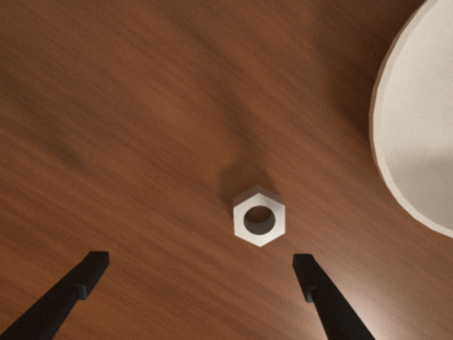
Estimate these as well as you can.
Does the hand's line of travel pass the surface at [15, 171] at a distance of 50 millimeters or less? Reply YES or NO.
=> NO
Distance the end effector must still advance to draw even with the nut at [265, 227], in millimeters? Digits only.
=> 24
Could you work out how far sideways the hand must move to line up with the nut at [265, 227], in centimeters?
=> right 3.2
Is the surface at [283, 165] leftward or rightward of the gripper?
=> right
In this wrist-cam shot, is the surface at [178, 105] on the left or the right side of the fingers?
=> left
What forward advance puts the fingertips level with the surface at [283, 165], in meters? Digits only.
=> 0.031
